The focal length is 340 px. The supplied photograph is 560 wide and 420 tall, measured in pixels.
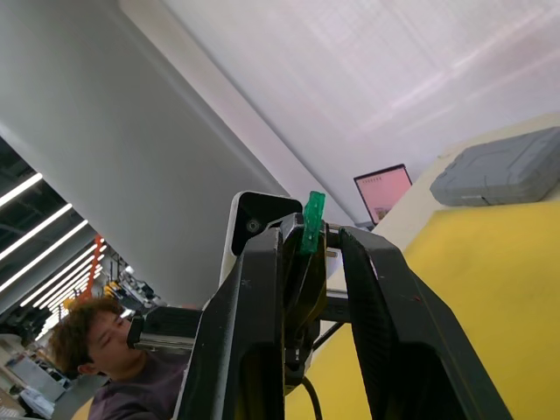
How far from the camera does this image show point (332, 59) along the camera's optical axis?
3.278ft

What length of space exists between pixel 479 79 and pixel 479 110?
79mm

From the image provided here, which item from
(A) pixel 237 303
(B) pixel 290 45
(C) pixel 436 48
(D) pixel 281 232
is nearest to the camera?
(A) pixel 237 303

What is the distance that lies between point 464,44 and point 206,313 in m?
0.864

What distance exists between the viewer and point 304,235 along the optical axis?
0.310ft

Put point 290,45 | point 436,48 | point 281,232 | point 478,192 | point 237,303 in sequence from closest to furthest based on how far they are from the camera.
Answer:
point 237,303
point 281,232
point 478,192
point 436,48
point 290,45

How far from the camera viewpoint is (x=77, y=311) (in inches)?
38.15

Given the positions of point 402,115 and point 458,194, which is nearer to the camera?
point 458,194

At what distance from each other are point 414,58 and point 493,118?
0.232 metres

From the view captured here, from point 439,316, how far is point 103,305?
1112 millimetres

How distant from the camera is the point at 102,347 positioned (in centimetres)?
96.0

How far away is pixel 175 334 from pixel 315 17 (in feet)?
3.240

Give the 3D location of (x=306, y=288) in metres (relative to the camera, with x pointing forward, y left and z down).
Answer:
(0.101, -0.007, 0.023)

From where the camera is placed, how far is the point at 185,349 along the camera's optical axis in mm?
146

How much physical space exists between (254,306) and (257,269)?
0.034 ft

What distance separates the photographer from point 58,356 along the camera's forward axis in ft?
3.099

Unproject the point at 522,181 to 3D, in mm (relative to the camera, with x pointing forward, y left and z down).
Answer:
(452, -317, -39)

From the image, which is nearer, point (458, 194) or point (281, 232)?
point (281, 232)

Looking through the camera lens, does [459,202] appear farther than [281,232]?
Yes

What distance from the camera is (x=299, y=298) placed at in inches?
4.06

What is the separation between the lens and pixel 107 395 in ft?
3.177

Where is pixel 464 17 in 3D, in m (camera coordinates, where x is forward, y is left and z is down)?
(0.696, -0.371, -0.392)

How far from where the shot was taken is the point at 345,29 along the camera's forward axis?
2.952 ft
